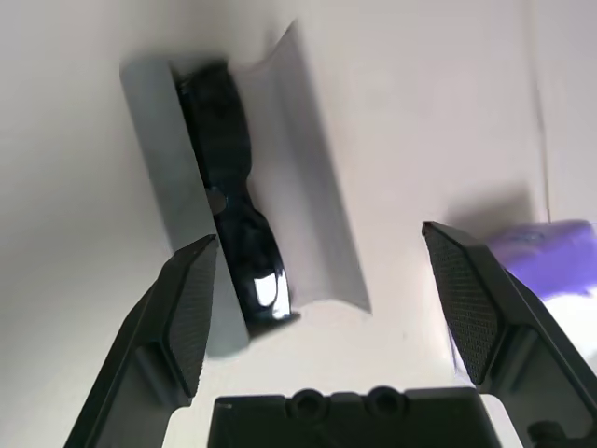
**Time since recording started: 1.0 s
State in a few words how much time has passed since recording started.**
1.0 seconds

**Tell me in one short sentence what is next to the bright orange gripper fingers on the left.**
The gripper fingers are black, not bright orange, and the left one is next to an open grey case.

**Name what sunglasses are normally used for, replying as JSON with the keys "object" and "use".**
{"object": "sunglasses", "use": "shielding the eyes from bright sunlight"}

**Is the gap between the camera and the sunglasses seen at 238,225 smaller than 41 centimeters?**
yep

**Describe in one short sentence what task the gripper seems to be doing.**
The gripper seems to be reaching toward an open case to pick up the dark glasses or put them away.

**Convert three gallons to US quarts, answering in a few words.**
12 US quarts, for US gallons

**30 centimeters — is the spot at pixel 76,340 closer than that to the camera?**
yep

